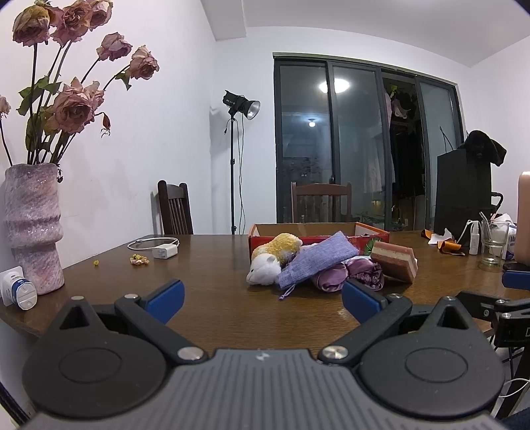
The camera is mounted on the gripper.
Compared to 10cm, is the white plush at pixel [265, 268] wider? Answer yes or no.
no
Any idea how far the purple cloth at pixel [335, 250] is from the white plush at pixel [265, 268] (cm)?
It's about 12.2cm.
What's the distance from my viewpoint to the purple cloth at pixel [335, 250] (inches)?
I'd estimate 15.5in.
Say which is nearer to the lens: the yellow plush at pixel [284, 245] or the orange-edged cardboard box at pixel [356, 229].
The yellow plush, it seems.
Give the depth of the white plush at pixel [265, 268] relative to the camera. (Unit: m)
It's roughly 0.420m from the lens.
